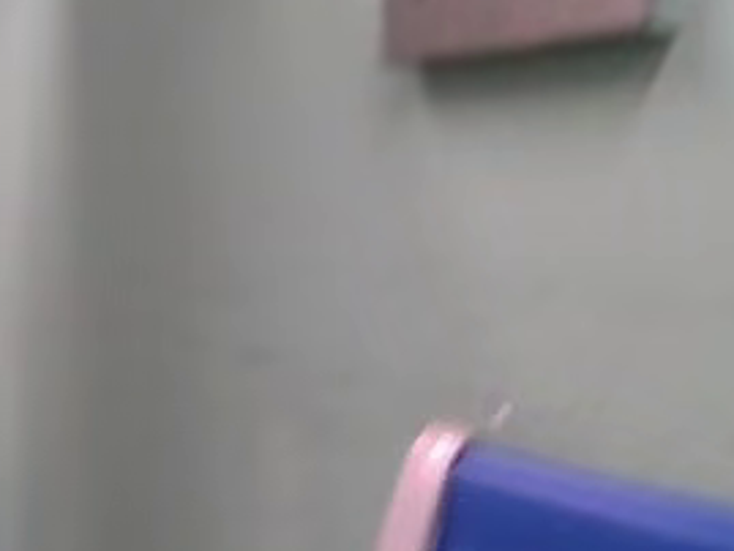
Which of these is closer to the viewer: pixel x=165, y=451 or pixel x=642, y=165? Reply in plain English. Pretty sure it's pixel x=642, y=165.
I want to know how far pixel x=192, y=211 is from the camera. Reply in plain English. It's roughly 121.7 cm from the lens.
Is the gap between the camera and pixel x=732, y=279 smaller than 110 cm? Yes.
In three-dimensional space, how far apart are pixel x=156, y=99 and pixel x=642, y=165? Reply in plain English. Roughly 67.0 cm.
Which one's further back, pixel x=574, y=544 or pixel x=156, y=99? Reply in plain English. Pixel x=156, y=99 is the farther one.
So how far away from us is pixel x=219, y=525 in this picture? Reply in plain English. 119.6 cm.
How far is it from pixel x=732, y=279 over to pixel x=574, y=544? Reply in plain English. Close to 42.4 cm.
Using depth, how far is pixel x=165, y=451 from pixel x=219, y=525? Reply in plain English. My estimate is 13.3 cm.
